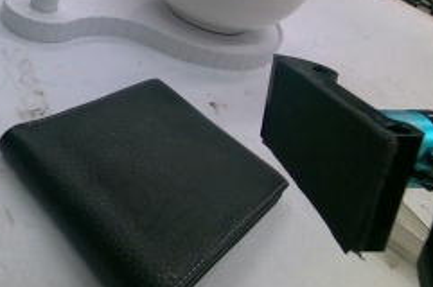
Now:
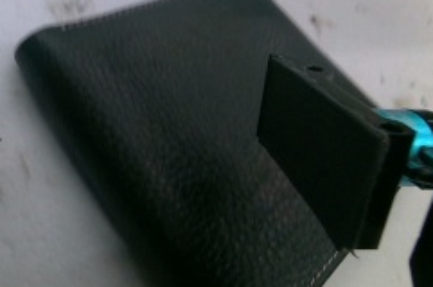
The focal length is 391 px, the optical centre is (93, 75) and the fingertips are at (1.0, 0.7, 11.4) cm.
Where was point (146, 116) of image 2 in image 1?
[88, 173]
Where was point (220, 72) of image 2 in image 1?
[139, 144]
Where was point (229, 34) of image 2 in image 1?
[145, 119]
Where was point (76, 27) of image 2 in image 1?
[38, 122]
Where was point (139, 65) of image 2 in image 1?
[81, 142]
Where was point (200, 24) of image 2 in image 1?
[125, 112]
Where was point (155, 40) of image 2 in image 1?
[93, 125]
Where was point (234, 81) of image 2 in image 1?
[150, 149]
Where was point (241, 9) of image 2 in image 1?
[155, 101]
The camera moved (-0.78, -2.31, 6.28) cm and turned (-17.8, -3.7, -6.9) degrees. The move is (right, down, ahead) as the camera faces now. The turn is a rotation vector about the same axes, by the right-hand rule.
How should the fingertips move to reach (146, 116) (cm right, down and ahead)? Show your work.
In image 1: (88, 173)
Lens distortion: small
Corrected for the turn = (88, 173) rotated by (17.8, 3.7, 6.9) degrees = (109, 50)
Disparity in y = 50 - 116 = -66 px
Pixels from centre = 50 - 75 = -25 px
Depth = (focal length * move down - pixels from centre * move ahead) / disparity = (391 * (-2.31) - (-25) * 6.28) / (-66) = (-903.21 - (-157)) / (-66) = -746.21 / (-66) = 11.3 cm
Right of the camera = (x - centre x) * depth / focal length = (146 - 93) * 11.3 / 391 = 1.5 cm
Down from the camera = (y - centre y) * depth / focal length = (116 - 75) * 11.3 / 391 = 1.2 cm
From the fingertips = (right, down, depth) - fingertips = (1.5, 1.2, 11.3) - (1.0, 0.7, 11.4) = (0.5, 0.5, -0.1) cm
Between the fingers? yes
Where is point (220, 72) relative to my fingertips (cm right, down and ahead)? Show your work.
In image 1: (139, 144)
Lens distortion: small
Corrected for the turn = (139, 144) rotated by (17.8, 3.7, 6.9) degrees = (163, 28)
Disparity in x = 163 - 220 = -57 px
Pixels from centre = 163 - 93 = 70 px
Depth = (focal length * move right - pixels from centre * move ahead) / disparity = (391 * (-0.78) - 70 * 6.28) / (-57) = (-304.98 - 439.6) / (-57) = -744.58 / (-57) = 13.1 cm
Right of the camera = (x - centre x) * depth / focal length = (220 - 93) * 13.1 / 391 = 4.3 cm
Down from the camera = (y - centre y) * depth / focal length = (72 - 75) * 13.1 / 391 = -0.1 cm
From the fingertips = (right, down, depth) - fingertips = (4.3, -0.1, 13.1) - (1.0, 0.7, 11.4) = (3.3, -0.8, 1.7) cm
Between the fingers? no
